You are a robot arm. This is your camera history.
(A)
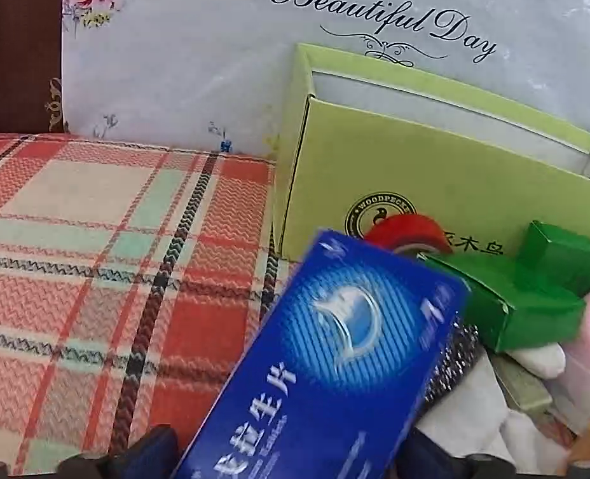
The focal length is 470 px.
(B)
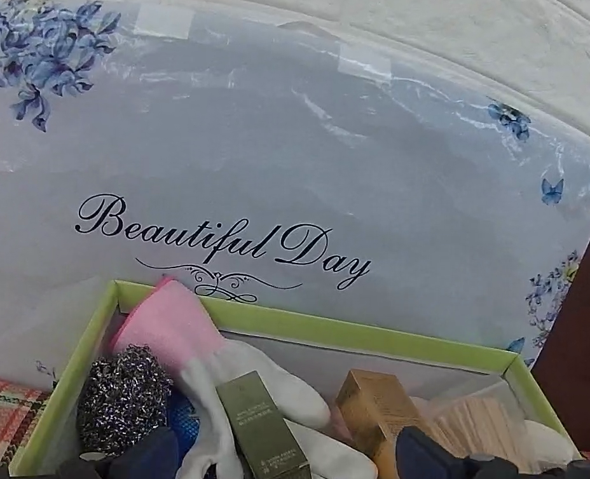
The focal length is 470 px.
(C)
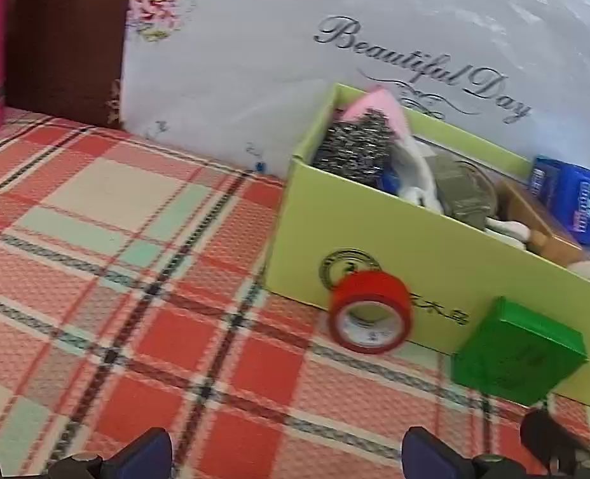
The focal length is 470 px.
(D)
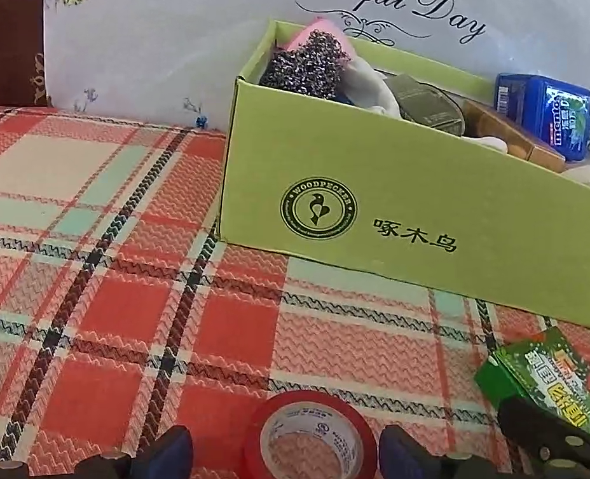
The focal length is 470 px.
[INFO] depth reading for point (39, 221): 22.3 cm
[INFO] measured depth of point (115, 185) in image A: 27.6 cm
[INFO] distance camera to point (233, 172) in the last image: 21.3 cm
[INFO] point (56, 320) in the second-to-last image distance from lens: 21.9 cm
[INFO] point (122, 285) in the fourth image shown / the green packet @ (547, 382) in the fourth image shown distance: 19.8 cm
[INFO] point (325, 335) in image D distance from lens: 20.6 cm
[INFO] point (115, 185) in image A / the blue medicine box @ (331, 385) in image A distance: 20.2 cm
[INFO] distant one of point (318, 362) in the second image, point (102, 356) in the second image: Point (318, 362) in the second image
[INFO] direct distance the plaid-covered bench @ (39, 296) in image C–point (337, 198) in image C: 16.5 cm
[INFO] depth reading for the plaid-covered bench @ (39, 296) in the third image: 22.7 cm
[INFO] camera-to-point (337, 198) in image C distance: 23.0 cm
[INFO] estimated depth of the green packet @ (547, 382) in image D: 18.6 cm
